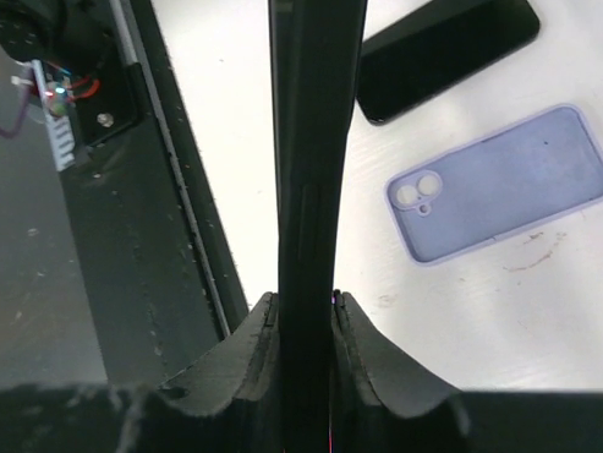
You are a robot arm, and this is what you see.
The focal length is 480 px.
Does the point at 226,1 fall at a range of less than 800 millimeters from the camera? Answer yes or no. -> Yes.
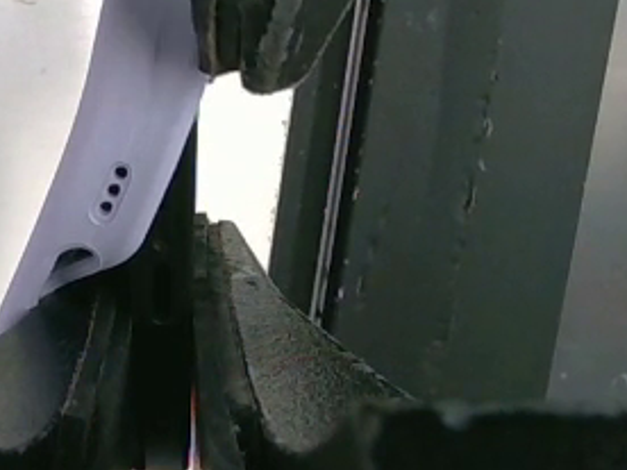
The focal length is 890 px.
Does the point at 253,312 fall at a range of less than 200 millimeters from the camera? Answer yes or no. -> Yes.
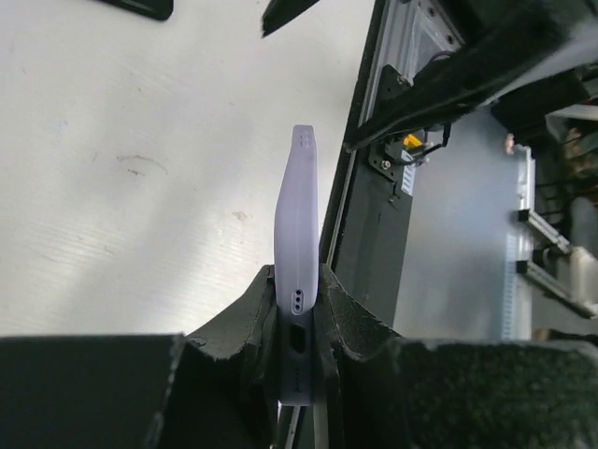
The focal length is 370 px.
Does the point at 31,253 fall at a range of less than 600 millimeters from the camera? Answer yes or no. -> Yes.
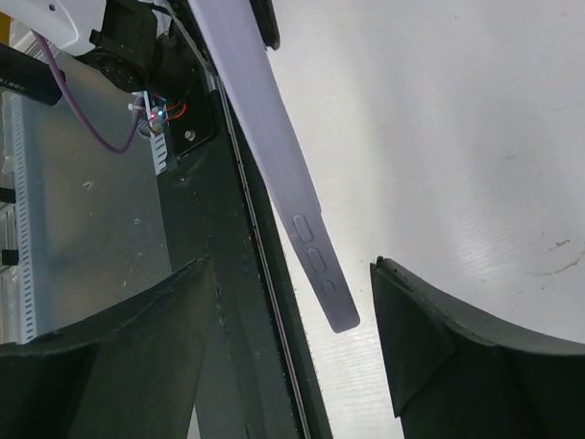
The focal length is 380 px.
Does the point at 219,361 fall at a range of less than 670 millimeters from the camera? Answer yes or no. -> Yes.
